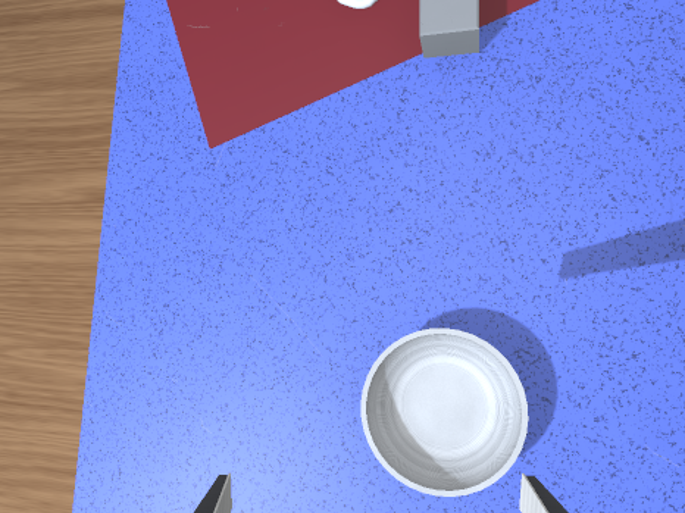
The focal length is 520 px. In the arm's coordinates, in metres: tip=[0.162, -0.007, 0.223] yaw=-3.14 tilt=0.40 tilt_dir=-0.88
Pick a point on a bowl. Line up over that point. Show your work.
Bowl: pixel (444, 412)
Where the gripper would land: (429, 416)
Offset right in the image ≈ 0.009 m
Offset up in the image ≈ 0.003 m
Image right, in the arm's axes = (cos(yaw), sin(yaw)) = (cos(-3.14), sin(-3.14)) = (-1.000, -0.002)
Image up, in the arm's axes = (-sin(yaw), cos(yaw)) = (0.002, -1.000)
Move = offset right × image right + offset up × image up = 0.009 × (-1.000, -0.002) + 0.003 × (0.002, -1.000) = (-0.009, -0.003) m
Target = tip + move = (0.162, -0.007) + (-0.009, -0.003) = (0.153, -0.010) m
Distance to move = √((-0.009)² + (-0.003)²) = 0.009 m
Lined up to begin with (within 0.02 m)? 0.009 < 0.02, so yes
